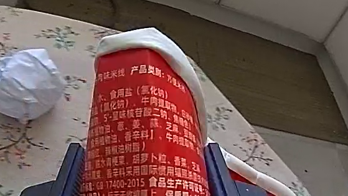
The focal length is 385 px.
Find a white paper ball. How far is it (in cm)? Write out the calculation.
Location: (25, 83)
Endpoints: (7, 54), (39, 117)
Span in pixels = √((39 − 7)² + (117 − 54)²) = 71 px
Physical span ≈ 6.6 cm
Depth = focal length × physical span ÷ span in pixels = 385 × 6.6 ÷ 71 = 35.8 cm
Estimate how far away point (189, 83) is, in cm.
11.4
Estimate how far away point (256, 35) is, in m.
1.206
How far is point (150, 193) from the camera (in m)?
0.087
